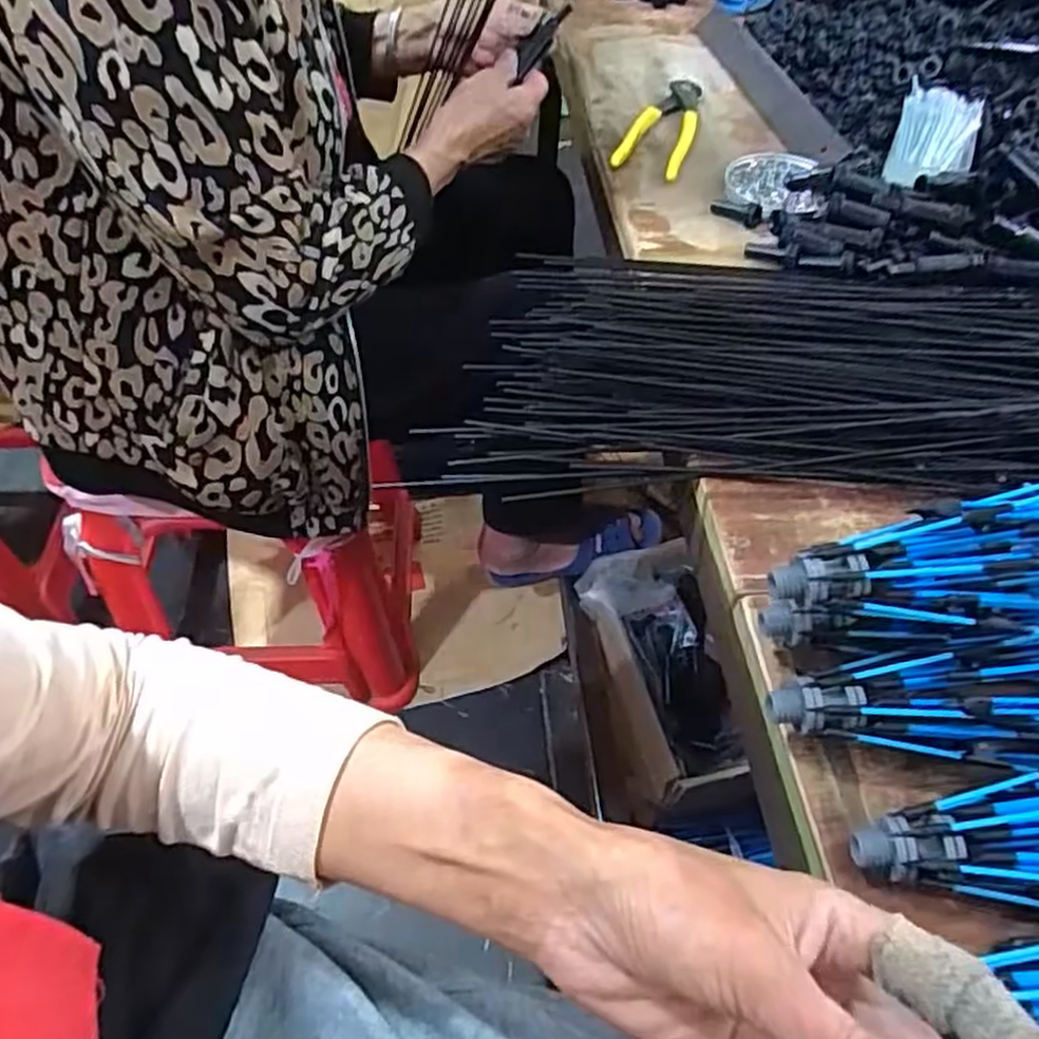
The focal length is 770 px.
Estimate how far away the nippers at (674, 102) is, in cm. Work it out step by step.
Edge pixels: (610, 167), (700, 86)
Real span ≈ 11.0 cm
Span in the image = sqrt((700 - 610)^2 + (167 - 86)^2) = 121 px
Depth = focal length * real span / span in the image = 770 * 11.0 / 121 = 70.0 cm
